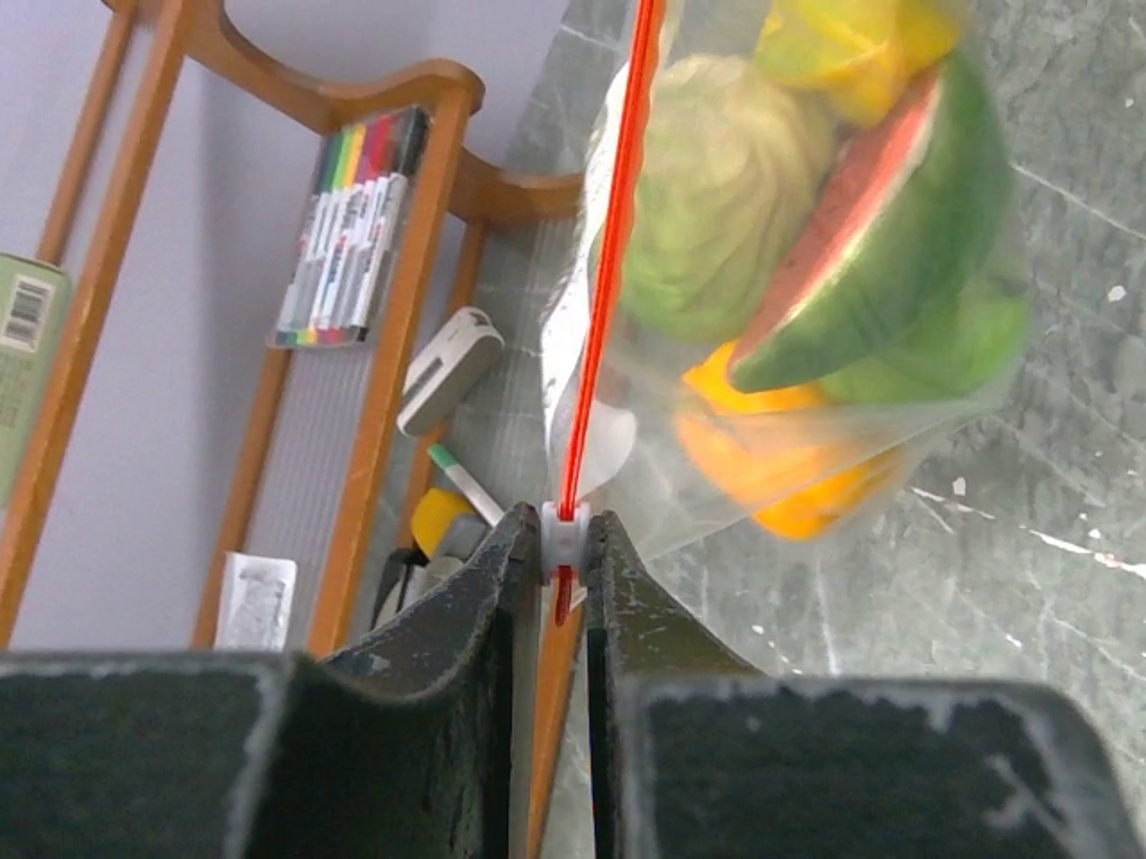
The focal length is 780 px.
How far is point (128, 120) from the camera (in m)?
0.399
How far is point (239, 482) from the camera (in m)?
0.487
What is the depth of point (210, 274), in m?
0.533
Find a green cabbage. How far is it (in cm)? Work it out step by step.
Position in the image: (738, 160)
Edges: (704, 340), (753, 69)
Size in the image = sqrt((753 - 704)**2 + (340 - 69)**2) = 275 px
Actual size ~ 8.0 cm
Depth = focal length * actual size / size in the image = 780 * 8.0 / 275 = 22.7 cm
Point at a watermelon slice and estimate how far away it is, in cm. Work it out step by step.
Position in the image: (901, 231)
Edges: (817, 378), (984, 81)
Size in the image = sqrt((984 - 817)**2 + (378 - 81)**2) = 341 px
Actual size ~ 9.6 cm
Depth = focal length * actual size / size in the image = 780 * 9.6 / 341 = 22.0 cm
